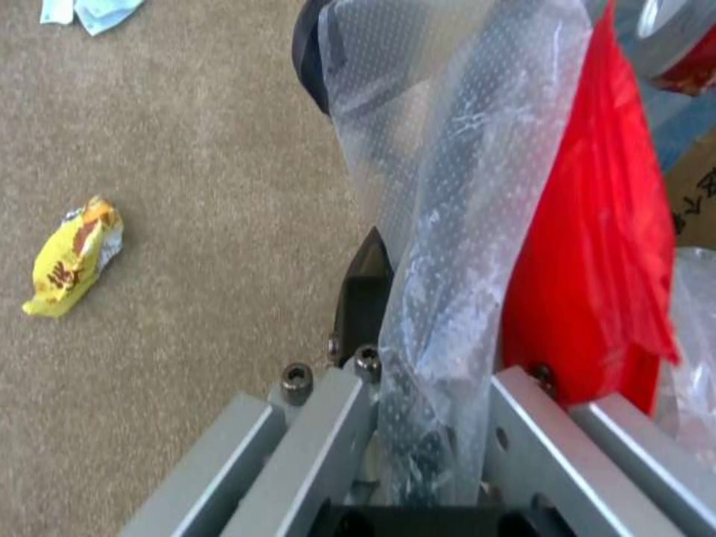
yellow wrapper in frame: Yes
